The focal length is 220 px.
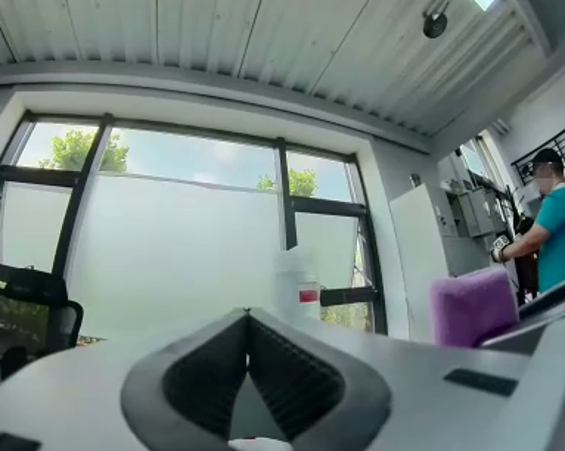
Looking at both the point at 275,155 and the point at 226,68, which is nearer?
the point at 226,68

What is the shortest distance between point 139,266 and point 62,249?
0.577 meters

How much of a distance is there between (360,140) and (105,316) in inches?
109.68

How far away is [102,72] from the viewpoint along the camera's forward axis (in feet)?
3.850

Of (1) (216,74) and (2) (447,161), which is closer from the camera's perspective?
(1) (216,74)

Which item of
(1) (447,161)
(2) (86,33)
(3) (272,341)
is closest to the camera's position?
(3) (272,341)

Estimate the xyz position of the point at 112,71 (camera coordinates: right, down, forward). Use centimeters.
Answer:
(-135.9, -125.9, 121.5)

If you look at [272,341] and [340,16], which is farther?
[340,16]

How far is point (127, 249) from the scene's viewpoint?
1.376 metres

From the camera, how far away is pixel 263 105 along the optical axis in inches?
71.81

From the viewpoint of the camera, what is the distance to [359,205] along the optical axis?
2.272 metres

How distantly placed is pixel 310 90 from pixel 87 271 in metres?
2.475

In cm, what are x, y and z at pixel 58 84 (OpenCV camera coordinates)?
(-190.5, -119.4, 107.3)

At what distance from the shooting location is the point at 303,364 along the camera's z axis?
0.082 metres

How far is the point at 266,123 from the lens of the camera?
191.0 centimetres

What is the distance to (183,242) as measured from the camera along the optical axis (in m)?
1.561

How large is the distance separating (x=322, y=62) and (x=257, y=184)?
4.084 feet

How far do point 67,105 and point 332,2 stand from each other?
2.404 m

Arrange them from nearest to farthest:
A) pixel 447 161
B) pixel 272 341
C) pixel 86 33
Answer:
pixel 272 341 < pixel 86 33 < pixel 447 161

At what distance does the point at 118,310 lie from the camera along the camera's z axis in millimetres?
1241

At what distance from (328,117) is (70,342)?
103.60 inches

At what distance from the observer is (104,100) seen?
1.322 m

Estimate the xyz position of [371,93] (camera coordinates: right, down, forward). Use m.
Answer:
(0.956, -1.318, 2.015)
